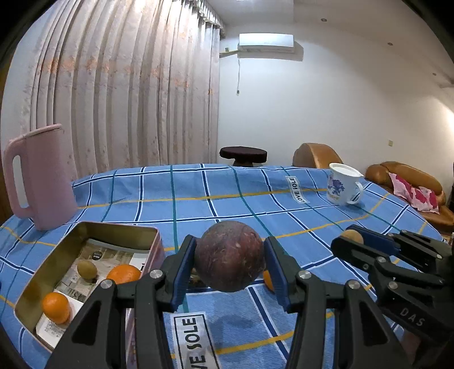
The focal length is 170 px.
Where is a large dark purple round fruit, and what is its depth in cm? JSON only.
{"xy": [229, 255], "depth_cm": 9.6}
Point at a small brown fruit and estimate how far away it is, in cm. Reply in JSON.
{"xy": [86, 269], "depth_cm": 15.1}
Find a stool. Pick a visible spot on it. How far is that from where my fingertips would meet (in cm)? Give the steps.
Where the fingertips would meet: at (228, 241), depth: about 13.1 cm
Stool: at (243, 155), depth: about 207.8 cm
Ahead = object depth - fingertip depth = 207.8 - 13.1 = 194.7 cm
Right of the fingertips: about 18.1 cm
Down from the fingertips: about -52.7 cm
Distance = sqrt(ahead^2 + right^2 + down^2) = sqrt(194.7^2 + 18.1^2 + (-52.7)^2) = 202.5 cm
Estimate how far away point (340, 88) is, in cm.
186.3
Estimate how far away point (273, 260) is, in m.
0.093
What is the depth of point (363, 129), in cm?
199.5
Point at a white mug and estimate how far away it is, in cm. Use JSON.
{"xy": [342, 184], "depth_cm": 38.5}
